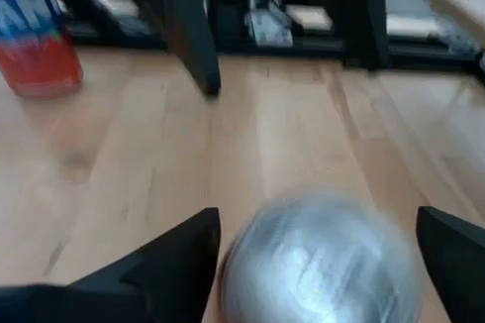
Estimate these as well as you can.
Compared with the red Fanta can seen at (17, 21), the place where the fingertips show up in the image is lower.
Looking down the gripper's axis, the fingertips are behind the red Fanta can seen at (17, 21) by 18.9 centimetres.
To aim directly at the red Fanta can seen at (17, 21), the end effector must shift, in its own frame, up.
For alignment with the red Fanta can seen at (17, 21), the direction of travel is left.
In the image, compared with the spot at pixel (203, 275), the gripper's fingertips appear higher.
